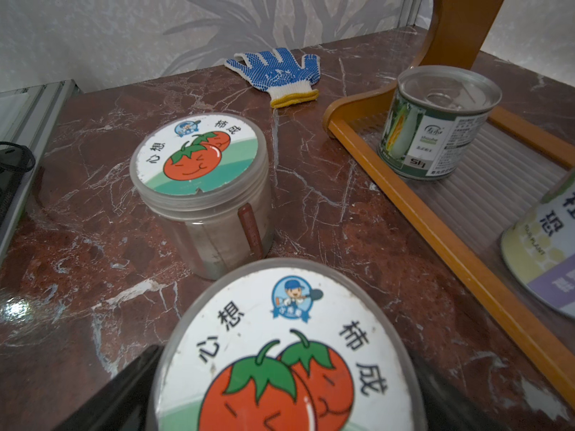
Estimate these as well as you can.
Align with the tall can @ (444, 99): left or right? Right, as far as I can tell.
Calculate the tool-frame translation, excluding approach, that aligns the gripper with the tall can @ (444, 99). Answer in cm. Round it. The gripper should go 13 cm to the right and 8 cm up.
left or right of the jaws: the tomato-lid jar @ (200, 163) Easy: left.
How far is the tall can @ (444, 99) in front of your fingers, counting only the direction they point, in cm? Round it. 15 cm in the pointing direction.
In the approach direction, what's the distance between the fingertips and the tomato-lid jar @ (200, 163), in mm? About 78 mm along the axis.
